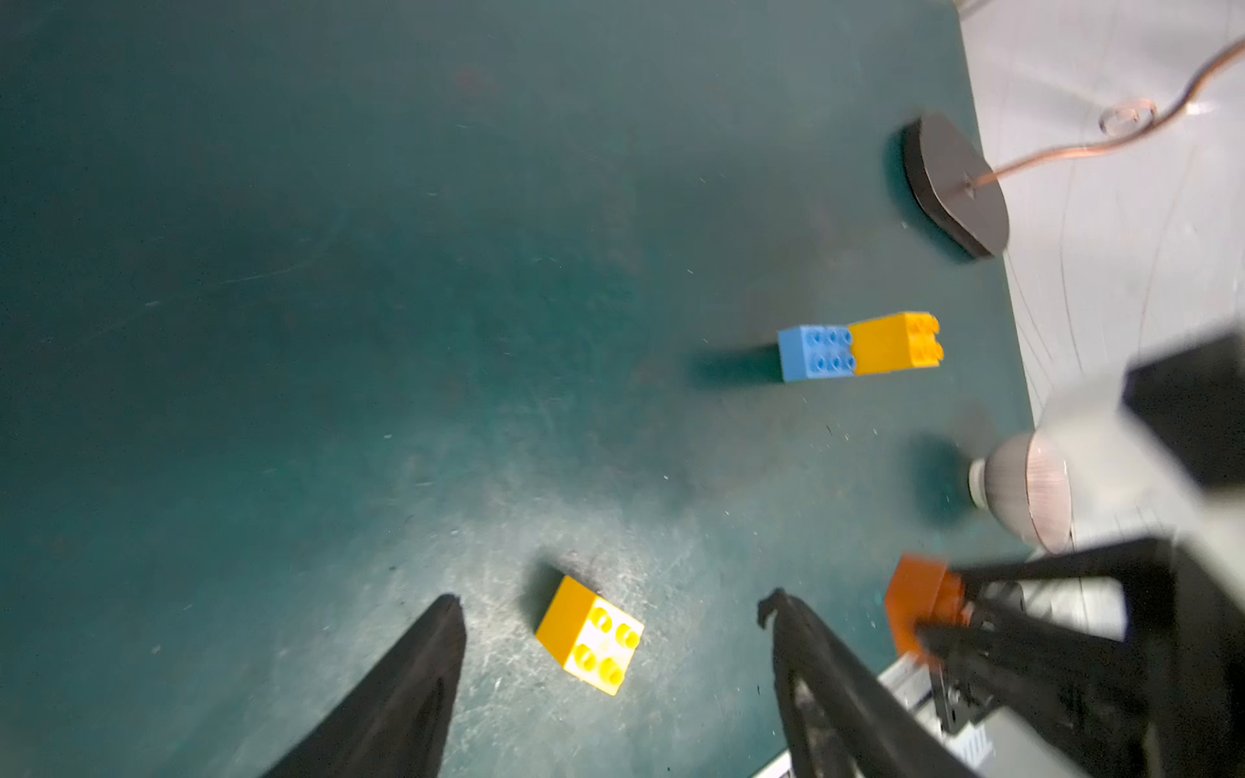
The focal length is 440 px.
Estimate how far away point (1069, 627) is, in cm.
16.6
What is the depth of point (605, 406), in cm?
25.9
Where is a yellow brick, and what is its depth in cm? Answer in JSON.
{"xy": [892, 341], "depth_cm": 27.3}
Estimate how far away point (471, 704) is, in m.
0.206
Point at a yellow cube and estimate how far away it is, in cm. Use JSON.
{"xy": [590, 636], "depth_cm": 20.0}
